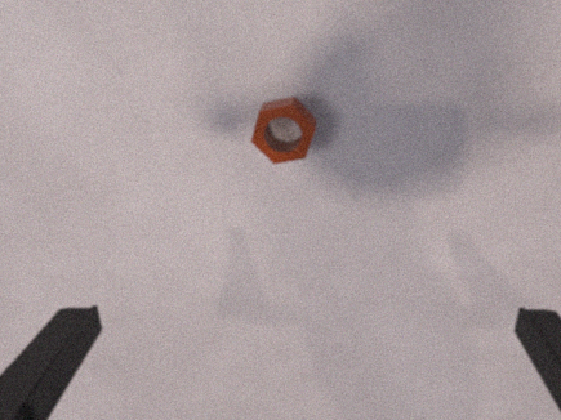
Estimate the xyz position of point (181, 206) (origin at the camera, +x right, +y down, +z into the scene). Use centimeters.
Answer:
(-5.0, -0.2, 23.6)

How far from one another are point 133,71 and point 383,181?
0.127m

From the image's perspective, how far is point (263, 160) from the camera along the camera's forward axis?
0.218 metres

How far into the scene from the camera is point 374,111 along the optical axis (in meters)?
0.200

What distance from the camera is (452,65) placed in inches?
7.30

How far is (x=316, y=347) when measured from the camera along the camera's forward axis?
27.4 cm

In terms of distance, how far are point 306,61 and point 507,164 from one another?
107 mm

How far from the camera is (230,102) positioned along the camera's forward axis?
0.674 feet

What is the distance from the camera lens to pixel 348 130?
0.674ft

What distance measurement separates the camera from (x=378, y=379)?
28.2cm

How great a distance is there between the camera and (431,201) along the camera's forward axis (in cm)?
21.9

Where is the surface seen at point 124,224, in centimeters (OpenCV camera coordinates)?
(-8.1, 0.7, 24.5)
